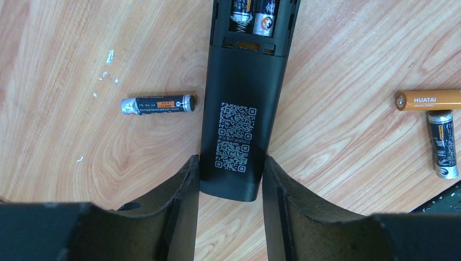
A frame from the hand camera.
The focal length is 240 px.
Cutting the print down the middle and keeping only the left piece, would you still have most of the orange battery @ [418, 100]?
no

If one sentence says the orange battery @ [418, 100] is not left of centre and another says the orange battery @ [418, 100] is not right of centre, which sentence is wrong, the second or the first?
the second

